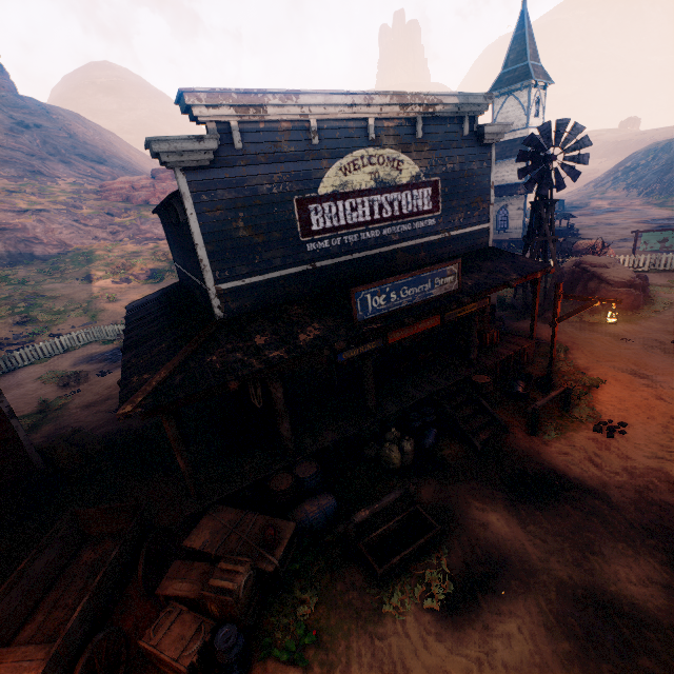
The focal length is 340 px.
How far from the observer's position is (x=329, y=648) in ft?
17.8

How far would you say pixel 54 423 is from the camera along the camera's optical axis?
43.5ft

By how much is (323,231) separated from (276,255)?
149cm

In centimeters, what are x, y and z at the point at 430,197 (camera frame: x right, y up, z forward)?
(291, 435, 1052)

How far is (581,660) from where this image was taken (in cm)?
488

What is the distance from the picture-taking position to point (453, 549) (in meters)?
6.62

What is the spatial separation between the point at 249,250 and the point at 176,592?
6.99 metres

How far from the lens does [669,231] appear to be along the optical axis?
20703 millimetres

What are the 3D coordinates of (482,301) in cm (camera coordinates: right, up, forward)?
(434, 105, 1003)

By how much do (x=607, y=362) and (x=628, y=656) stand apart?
9.67 metres

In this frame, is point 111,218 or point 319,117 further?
point 111,218

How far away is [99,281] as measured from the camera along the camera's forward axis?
3020 cm

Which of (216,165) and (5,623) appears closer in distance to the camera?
(5,623)

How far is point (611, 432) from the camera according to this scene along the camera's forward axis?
8820 mm

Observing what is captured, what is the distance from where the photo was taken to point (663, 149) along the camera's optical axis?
193 feet

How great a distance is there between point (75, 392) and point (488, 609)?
17.9 meters

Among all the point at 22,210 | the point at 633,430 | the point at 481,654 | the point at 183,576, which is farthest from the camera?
the point at 22,210

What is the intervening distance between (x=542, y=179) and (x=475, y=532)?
1473cm

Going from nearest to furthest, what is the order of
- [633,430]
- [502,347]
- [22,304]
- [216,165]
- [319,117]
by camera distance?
1. [216,165]
2. [319,117]
3. [633,430]
4. [502,347]
5. [22,304]

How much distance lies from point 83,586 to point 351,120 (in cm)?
1132

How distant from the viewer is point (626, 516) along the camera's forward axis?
6.75m

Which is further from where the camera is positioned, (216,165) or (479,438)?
(479,438)

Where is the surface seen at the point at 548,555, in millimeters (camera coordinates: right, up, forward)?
(3933, -4070, 6277)
